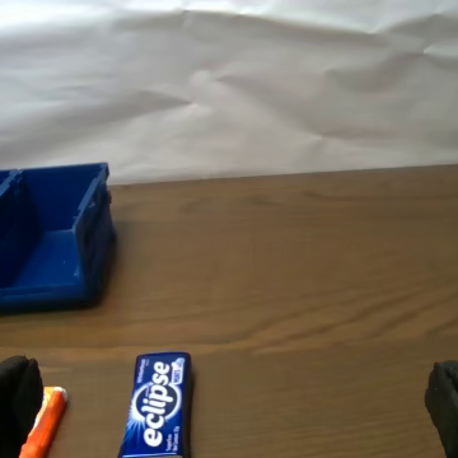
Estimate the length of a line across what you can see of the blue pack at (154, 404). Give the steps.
True span ≈ 3.8 cm
Edges: (130, 403), (190, 407)
Apparent span = sqrt((190 - 130)^2 + (407 - 403)^2) = 60 px
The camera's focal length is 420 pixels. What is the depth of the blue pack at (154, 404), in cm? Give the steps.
Distance = focal length * true span / apparent span = 420 * 3.8 / 60 = 26.6 cm
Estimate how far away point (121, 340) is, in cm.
34.0
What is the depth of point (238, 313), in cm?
36.6
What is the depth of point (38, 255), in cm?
44.7
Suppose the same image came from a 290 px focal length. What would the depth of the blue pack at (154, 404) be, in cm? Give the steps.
Distance = focal length * true span / apparent span = 290 * 3.8 / 60 = 18.4 cm
